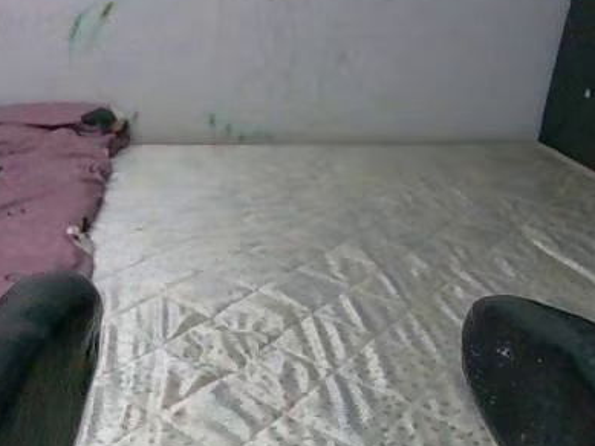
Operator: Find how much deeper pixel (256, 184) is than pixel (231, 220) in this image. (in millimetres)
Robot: 173 mm
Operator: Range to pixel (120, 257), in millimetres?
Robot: 912 mm
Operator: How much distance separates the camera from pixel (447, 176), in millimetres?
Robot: 1336 mm
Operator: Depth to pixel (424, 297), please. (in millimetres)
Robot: 873 mm
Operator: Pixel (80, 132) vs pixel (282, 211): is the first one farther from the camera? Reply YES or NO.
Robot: YES
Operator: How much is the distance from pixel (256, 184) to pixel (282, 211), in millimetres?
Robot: 146 mm
